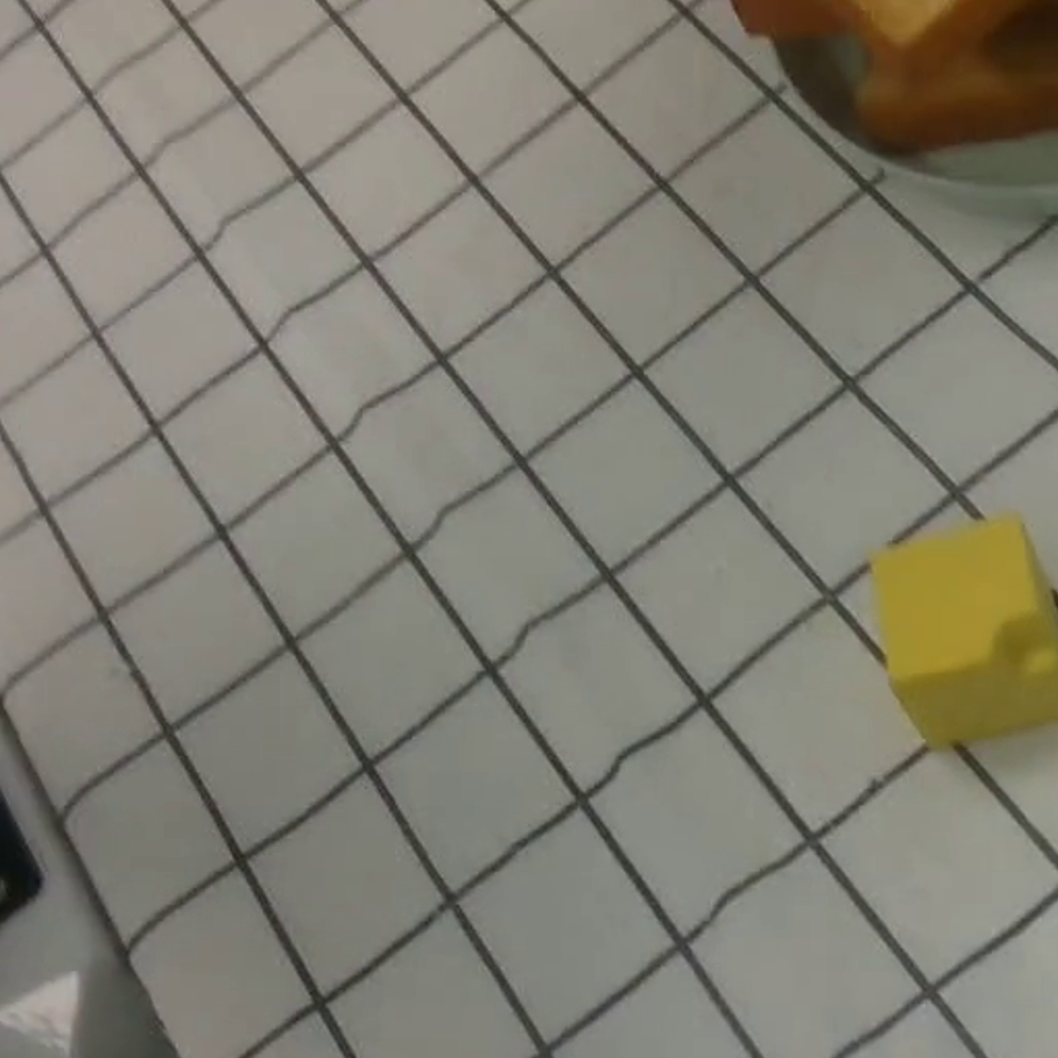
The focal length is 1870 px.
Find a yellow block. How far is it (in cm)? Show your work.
Location: (957, 584)
Opposite edges: (945, 533), (995, 733)
Span in the image = sqrt((995 - 945)**2 + (733 - 533)**2) = 206 px
Real span ~ 4.6 cm
Distance from the camera = focal length * real span / span in the image = 1870 * 4.6 / 206 = 41.8 cm
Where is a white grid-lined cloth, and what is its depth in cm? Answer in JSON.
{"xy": [415, 367], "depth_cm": 53.4}
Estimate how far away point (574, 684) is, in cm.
47.1
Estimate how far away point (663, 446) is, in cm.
49.5
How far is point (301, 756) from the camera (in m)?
0.490
